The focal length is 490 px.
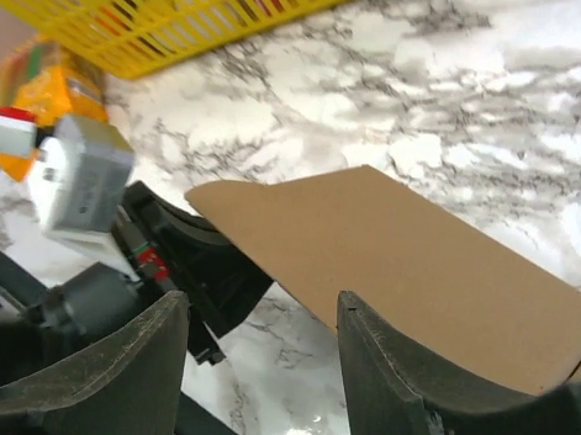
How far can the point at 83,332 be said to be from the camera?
245 millimetres

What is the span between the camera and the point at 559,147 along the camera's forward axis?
1.101 ft

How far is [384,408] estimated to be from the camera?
3.23 inches

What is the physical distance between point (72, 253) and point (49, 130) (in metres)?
0.35

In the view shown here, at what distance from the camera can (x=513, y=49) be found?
1.240ft

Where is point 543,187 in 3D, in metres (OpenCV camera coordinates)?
(0.171, -0.020, 0.330)

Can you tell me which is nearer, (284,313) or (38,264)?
(284,313)

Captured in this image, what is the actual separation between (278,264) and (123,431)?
0.15m

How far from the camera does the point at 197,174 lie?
479 millimetres

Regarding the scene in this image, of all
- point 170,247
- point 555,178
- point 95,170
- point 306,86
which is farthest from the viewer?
point 306,86

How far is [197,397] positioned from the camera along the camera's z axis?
0.39 meters

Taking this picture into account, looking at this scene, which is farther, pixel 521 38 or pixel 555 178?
pixel 521 38

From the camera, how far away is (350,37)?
1.495 feet

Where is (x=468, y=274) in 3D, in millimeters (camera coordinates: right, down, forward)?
(95, 31, 260)

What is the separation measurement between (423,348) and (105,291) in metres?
0.20

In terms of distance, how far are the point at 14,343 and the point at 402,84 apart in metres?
0.34

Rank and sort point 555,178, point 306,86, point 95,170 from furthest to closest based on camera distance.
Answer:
point 306,86, point 555,178, point 95,170

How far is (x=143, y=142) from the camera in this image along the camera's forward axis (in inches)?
21.03

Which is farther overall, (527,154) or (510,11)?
(510,11)

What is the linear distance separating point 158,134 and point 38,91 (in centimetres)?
14.5

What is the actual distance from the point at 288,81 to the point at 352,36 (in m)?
0.07

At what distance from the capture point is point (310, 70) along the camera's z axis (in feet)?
1.52

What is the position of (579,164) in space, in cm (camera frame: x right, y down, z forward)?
(19.2, -3.5, 32.6)
